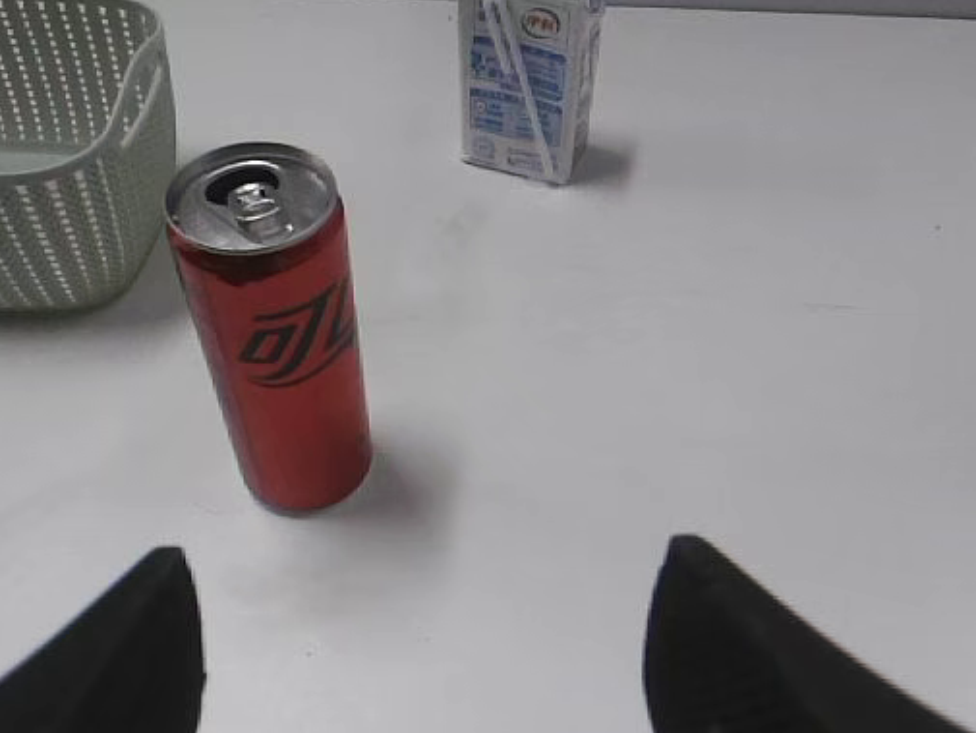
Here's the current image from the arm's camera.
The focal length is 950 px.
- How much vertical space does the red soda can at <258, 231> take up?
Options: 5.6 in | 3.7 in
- 5.6 in
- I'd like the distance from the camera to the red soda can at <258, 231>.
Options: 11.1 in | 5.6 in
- 11.1 in
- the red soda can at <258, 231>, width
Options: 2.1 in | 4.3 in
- 2.1 in
